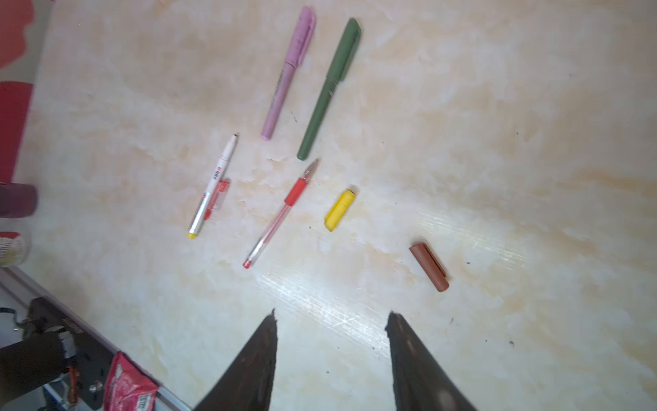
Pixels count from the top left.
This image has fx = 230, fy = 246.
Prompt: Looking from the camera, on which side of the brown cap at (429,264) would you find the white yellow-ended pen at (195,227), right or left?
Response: left

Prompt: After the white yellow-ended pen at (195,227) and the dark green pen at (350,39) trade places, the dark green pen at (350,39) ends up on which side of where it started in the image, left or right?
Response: left

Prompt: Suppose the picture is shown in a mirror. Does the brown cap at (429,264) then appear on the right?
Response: no

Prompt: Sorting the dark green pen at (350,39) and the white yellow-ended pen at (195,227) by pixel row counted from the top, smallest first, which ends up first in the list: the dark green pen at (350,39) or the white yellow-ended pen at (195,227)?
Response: the dark green pen

